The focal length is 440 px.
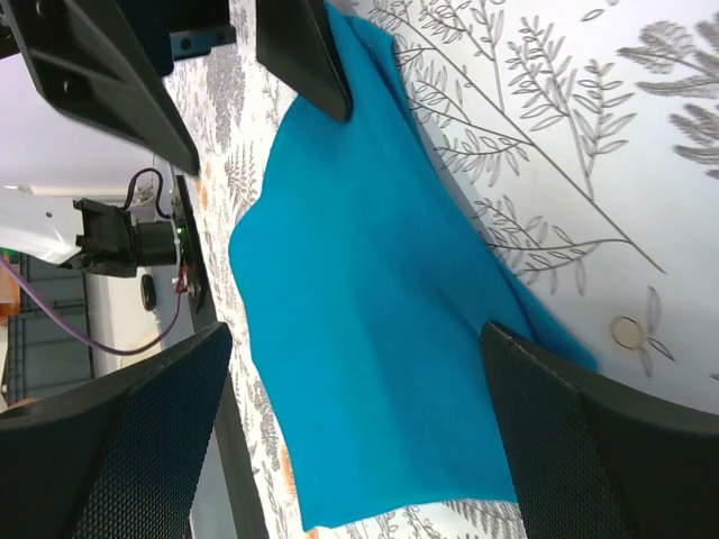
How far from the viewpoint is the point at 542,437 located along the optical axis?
9.9cm

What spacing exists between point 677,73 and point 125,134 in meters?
0.18

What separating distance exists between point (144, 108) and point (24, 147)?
2.476 ft

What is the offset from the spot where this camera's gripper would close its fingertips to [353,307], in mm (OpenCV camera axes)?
(-2, -4, 58)

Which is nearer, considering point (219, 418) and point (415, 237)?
point (415, 237)

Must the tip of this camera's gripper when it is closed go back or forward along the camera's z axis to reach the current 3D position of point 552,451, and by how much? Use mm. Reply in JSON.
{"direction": "back", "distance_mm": 55}

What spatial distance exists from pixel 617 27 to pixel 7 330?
2.94m

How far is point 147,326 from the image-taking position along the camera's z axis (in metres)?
2.53

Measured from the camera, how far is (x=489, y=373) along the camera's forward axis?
0.463ft

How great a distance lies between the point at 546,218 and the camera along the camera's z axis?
0.13m

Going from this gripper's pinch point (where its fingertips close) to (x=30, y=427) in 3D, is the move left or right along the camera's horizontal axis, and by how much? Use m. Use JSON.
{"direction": "left", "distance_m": 0.045}

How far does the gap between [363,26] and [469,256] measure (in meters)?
0.12

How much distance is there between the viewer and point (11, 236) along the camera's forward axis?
17.76 inches

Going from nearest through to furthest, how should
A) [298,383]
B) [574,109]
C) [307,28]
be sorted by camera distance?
[574,109] < [307,28] < [298,383]

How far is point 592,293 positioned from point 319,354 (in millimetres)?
147

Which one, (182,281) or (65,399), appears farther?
(182,281)

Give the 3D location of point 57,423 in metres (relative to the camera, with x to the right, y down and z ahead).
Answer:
(-0.045, 0.022, 0.066)

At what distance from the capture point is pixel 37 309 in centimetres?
240.9

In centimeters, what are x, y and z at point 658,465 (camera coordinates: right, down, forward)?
(4.1, 2.7, 6.1)

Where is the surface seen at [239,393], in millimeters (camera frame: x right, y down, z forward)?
(-121, 120, 445)

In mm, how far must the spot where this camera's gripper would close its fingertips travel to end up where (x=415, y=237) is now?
47

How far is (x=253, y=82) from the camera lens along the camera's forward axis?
338 mm

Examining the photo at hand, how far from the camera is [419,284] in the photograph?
0.17 meters

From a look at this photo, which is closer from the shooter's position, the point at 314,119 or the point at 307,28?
the point at 307,28

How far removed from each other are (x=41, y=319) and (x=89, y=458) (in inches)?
113.16

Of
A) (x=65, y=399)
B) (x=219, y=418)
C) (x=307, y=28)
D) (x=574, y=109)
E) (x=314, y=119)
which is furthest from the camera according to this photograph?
(x=219, y=418)

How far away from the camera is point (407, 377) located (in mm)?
176
